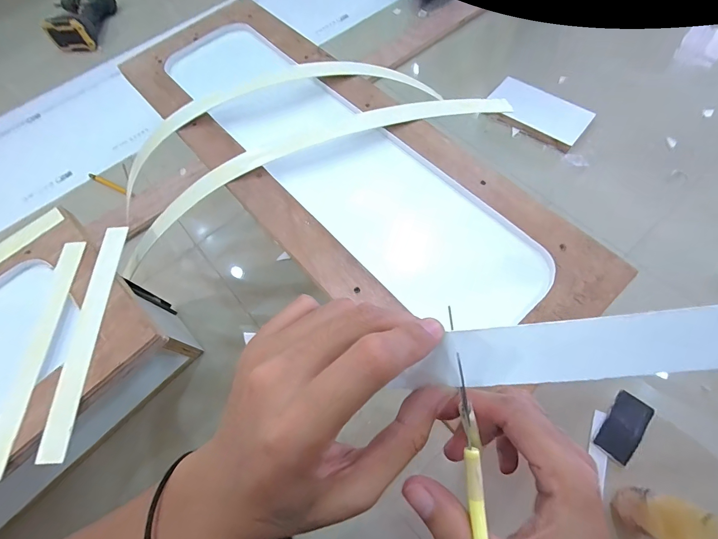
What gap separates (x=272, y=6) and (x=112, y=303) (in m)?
1.003

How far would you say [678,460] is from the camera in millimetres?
539

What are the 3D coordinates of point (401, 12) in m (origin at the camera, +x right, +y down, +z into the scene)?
(0.121, -0.733, 0.995)

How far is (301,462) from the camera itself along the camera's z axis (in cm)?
12.3

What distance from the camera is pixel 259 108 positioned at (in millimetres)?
481

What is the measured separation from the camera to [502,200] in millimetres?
393

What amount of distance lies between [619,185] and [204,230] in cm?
88.1

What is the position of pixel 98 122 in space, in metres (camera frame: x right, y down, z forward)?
(-0.771, -0.436, 1.054)

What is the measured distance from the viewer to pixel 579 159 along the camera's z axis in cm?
74.6

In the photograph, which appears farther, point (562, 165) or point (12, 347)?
point (562, 165)

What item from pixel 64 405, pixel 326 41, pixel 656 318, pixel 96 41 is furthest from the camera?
pixel 96 41

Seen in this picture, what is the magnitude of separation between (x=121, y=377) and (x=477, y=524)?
0.366m

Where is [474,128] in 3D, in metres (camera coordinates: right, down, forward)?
(0.268, -0.328, 0.808)

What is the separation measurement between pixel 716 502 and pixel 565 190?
0.560 metres

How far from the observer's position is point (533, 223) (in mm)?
380

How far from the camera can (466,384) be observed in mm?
155

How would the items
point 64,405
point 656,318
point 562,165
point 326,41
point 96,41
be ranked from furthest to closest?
point 96,41 → point 326,41 → point 562,165 → point 64,405 → point 656,318

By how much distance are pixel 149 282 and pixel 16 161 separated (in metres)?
0.663

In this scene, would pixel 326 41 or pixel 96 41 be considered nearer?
pixel 326 41

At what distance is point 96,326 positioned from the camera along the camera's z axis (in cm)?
38.0

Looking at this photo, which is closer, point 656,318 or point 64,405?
point 656,318

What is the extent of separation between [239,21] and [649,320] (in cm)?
65.7

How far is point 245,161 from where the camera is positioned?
43.5 centimetres
